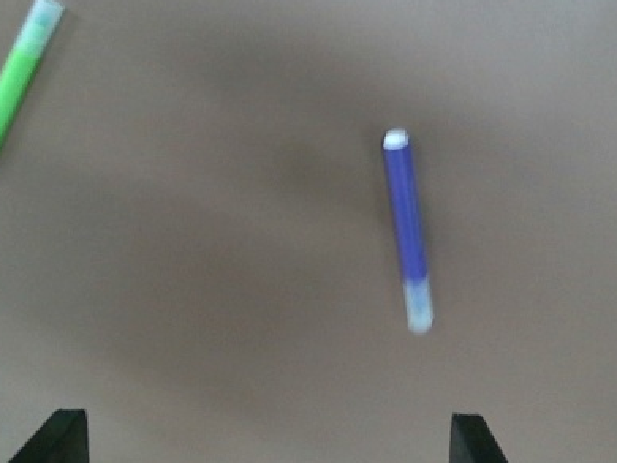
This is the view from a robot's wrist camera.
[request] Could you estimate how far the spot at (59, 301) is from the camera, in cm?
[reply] 43.0 cm
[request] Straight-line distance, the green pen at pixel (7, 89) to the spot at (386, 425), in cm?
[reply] 33.6 cm
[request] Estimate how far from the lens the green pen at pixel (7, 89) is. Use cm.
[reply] 36.5 cm
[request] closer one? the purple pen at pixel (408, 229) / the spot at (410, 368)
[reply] the purple pen at pixel (408, 229)
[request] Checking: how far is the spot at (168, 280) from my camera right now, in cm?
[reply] 41.4 cm
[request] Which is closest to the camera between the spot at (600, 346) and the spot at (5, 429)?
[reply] the spot at (600, 346)
